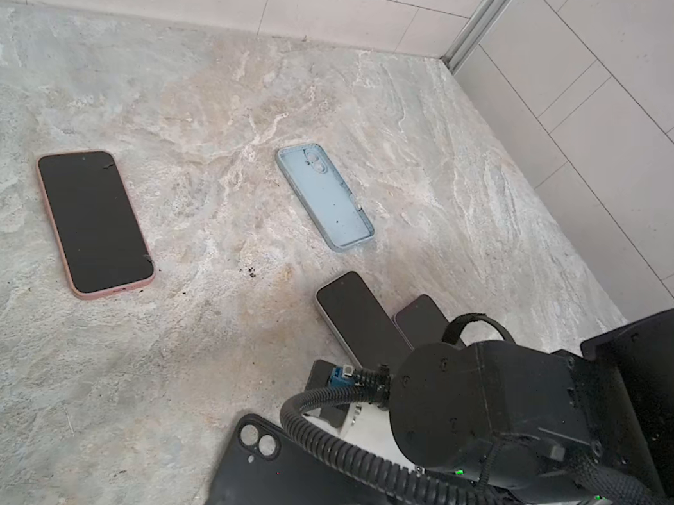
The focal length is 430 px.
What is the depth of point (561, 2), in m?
0.750
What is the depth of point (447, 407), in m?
0.194
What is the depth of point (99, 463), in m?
0.318
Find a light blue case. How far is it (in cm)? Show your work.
Position in the image: (327, 199)
Edge pixels: (294, 145), (356, 245)
Size in the image = sqrt((356 - 294)^2 + (245 - 145)^2) = 118 px
Actual size: about 15.1 cm
Distance from the camera = focal length * actual size / size in the image = 430 * 15.1 / 118 = 55.0 cm
